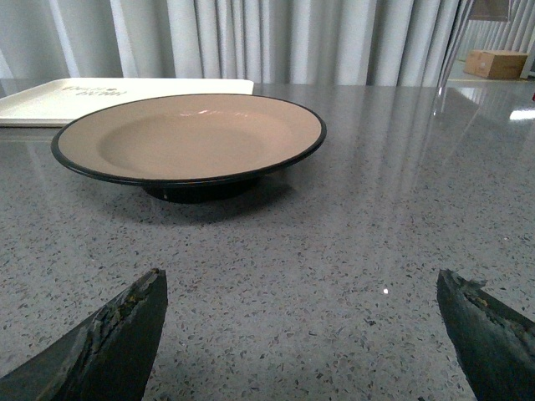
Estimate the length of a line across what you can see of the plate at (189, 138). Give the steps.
Real span ≈ 19.7 cm
Opposite edges: (53, 154), (322, 143)
Span in pixels = √((322 − 53)² + (154 − 143)²) = 269 px
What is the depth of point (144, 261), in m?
0.204
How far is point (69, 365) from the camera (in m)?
0.063
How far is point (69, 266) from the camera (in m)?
0.199
